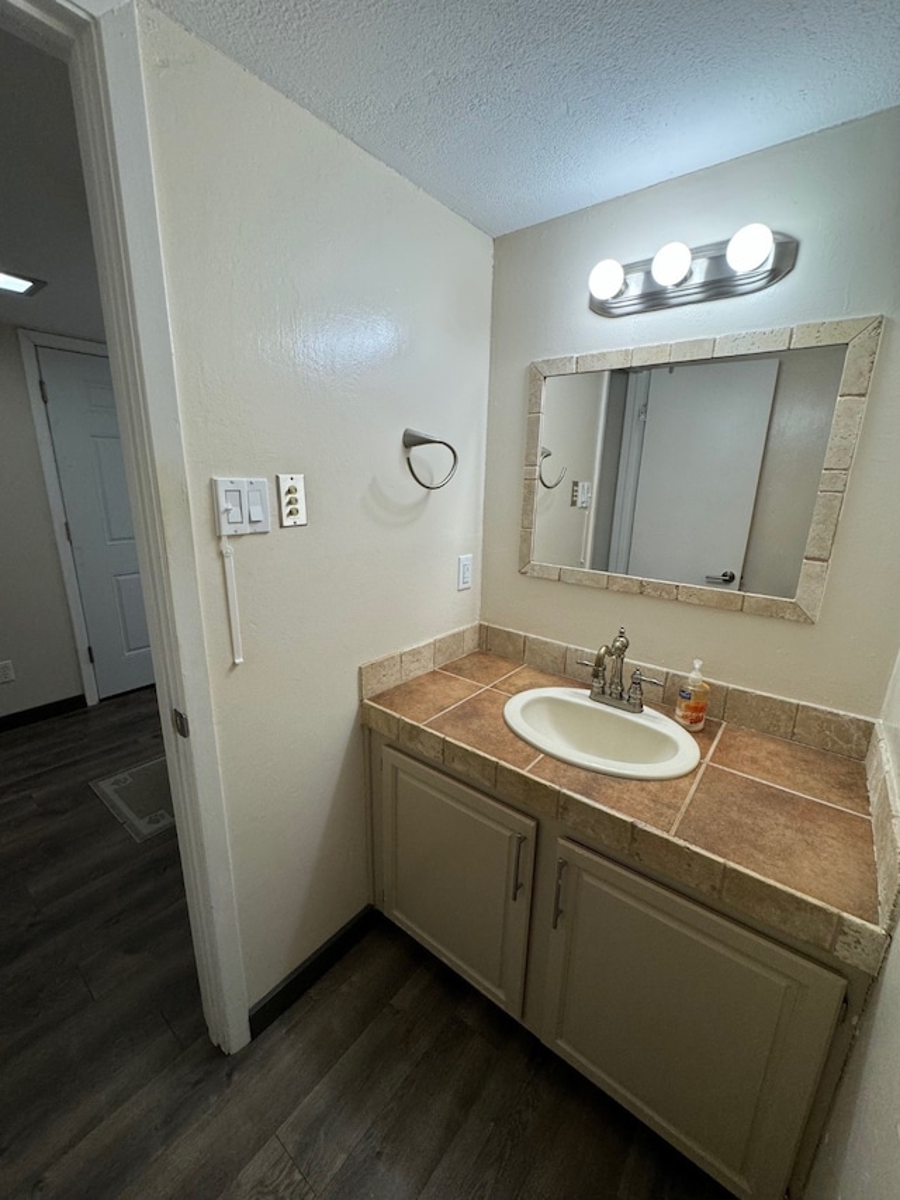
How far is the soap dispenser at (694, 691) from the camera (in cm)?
125.6
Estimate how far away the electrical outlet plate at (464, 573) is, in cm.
168.9
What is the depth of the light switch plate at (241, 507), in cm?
101.8
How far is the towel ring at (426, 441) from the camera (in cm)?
135.7
